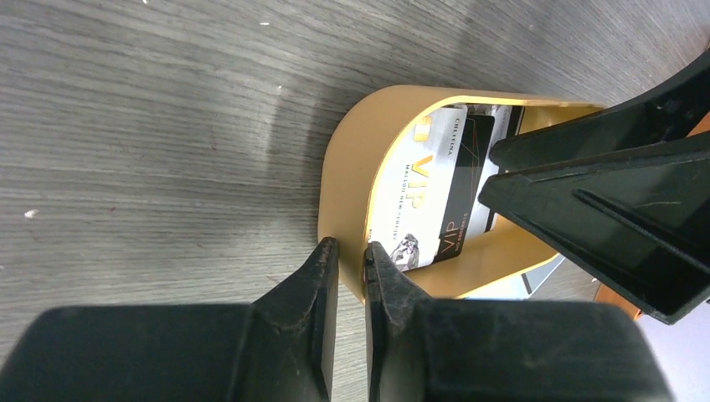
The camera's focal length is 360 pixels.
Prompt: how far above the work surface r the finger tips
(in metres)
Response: 0.027 m

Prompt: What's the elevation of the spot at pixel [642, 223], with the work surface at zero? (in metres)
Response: 0.097 m

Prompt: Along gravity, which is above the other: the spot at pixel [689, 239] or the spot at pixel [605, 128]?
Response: the spot at pixel [689, 239]

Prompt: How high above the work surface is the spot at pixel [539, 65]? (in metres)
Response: 0.000 m

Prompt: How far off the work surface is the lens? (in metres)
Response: 0.133 m

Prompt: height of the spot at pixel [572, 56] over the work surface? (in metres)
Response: 0.000 m

